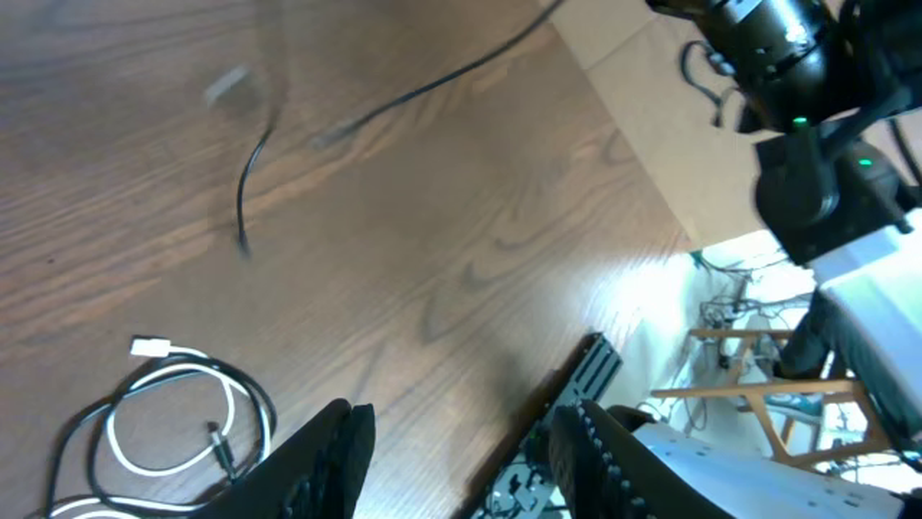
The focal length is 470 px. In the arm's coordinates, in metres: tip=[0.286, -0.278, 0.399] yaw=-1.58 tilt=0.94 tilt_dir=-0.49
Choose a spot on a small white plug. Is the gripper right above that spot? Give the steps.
Small white plug: pixel (149, 346)
Going straight down, the gripper lands at: (216, 422)
Error right in the picture ≈ -0.064 m
Error up in the picture ≈ 0.061 m
Picture right, in the arm's axes = (cos(yaw), sin(yaw)) = (cos(-1.58), sin(-1.58)) = (-0.009, -1.000)
Picture up, in the arm's axes = (-sin(yaw), cos(yaw)) = (1.000, -0.009)
Move = error right × picture right + error up × picture up = -0.064 × (-0.009, -1.000) + 0.061 × (1.000, -0.009) = (0.062, 0.063) m
Target = tip + move = (0.286, -0.278) + (0.062, 0.063) = (0.348, -0.215) m
Distance to move = √(0.062² + 0.063²) = 0.088 m
Lined up (within 0.02 m)? 0.088 ≥ 0.02, so no
